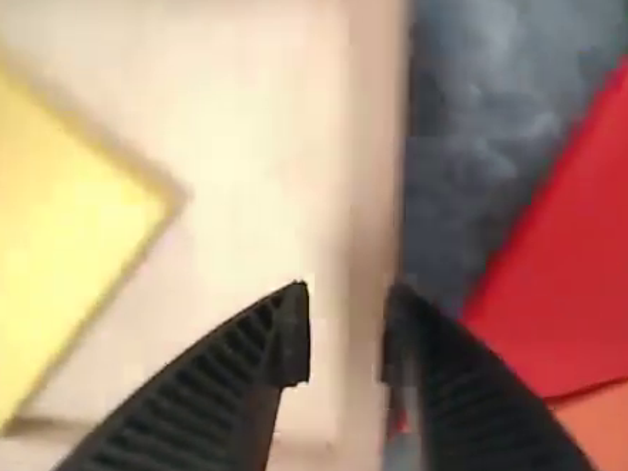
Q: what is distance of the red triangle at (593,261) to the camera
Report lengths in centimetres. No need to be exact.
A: 15 cm
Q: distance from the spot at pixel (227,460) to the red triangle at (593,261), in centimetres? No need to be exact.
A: 10 cm
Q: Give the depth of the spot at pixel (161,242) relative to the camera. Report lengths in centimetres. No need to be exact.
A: 16 cm
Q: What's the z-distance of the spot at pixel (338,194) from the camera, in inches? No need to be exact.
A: 6 in
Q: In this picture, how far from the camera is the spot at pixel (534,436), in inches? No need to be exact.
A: 4 in
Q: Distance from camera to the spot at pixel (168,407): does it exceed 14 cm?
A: no
